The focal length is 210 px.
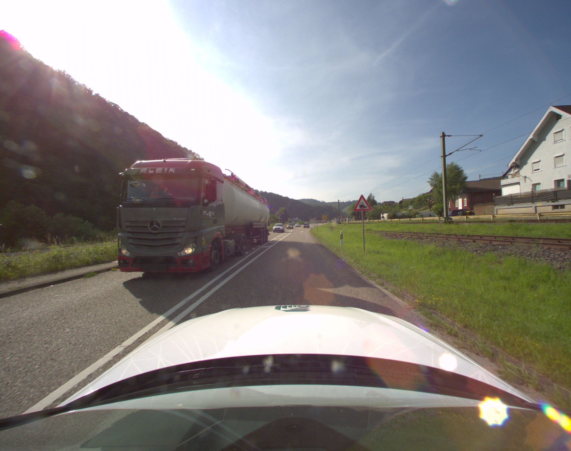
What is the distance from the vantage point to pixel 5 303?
423 centimetres

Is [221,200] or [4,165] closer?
[221,200]

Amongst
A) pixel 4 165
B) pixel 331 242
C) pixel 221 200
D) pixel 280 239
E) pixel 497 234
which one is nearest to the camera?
pixel 221 200

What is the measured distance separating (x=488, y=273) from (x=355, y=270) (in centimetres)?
326

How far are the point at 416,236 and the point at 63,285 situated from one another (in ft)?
47.3

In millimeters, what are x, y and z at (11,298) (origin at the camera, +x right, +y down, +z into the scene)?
(-5850, 1539, 4491)

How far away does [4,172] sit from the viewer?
6200 cm

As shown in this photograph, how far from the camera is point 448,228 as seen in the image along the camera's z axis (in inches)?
590

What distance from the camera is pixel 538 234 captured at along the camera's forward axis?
838 centimetres

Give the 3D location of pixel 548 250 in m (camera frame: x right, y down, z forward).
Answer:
(6.72, 0.67, 5.55)

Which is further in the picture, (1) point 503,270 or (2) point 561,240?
(2) point 561,240

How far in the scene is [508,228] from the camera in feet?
35.5

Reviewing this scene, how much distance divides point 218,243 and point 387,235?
11099mm

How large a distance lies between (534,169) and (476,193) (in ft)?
57.8

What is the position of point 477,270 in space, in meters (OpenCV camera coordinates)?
(4.95, 1.21, 5.64)

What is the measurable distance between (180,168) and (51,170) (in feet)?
347

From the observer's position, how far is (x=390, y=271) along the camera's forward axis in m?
5.74

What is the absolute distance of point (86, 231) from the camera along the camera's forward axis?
3637 cm

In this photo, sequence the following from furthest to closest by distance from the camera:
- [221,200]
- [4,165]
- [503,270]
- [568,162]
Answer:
1. [4,165]
2. [568,162]
3. [221,200]
4. [503,270]

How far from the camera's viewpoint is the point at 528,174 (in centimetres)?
2709

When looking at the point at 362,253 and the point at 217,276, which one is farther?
the point at 362,253

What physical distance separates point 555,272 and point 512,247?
211 centimetres

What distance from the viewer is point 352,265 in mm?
7599
